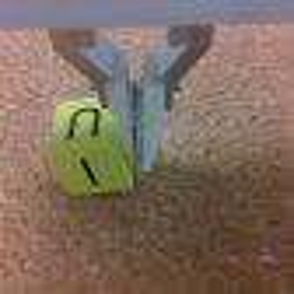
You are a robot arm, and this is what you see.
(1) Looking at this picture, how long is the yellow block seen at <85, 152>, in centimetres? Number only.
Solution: 4.4
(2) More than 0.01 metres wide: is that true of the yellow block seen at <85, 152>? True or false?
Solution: true
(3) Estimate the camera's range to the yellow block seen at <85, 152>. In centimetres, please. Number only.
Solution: 16.2
